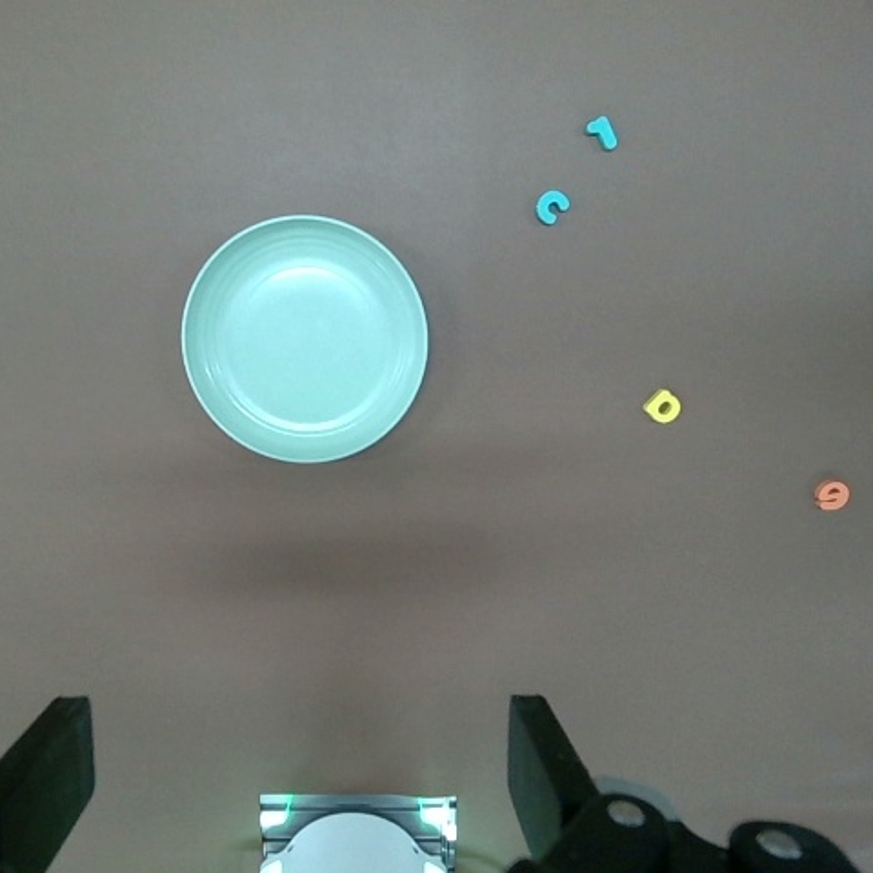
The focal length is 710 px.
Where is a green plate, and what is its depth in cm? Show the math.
Location: (302, 331)
Edge pixels: (182, 339), (426, 339)
Apparent span = 426 - 182 = 244 px
Actual span: about 19.6 cm
Depth = focal length * actual span / apparent span = 710 * 19.6 / 244 = 57.0 cm
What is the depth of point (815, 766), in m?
0.674
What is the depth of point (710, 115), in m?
0.541
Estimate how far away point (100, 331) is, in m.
0.590
